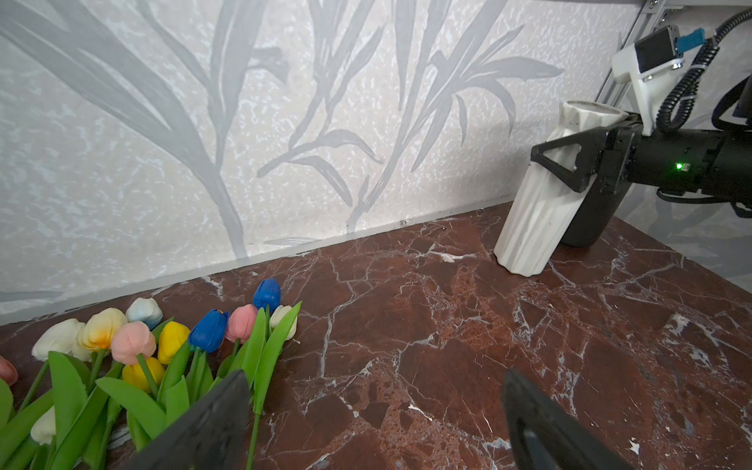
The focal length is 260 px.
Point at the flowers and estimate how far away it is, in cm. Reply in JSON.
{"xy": [134, 346], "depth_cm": 27.2}
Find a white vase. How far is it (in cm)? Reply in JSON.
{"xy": [533, 228], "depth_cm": 39.7}
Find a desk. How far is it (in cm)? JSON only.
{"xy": [407, 326], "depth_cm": 36.8}
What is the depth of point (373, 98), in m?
0.417
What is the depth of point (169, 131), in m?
0.337
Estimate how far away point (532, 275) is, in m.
0.448
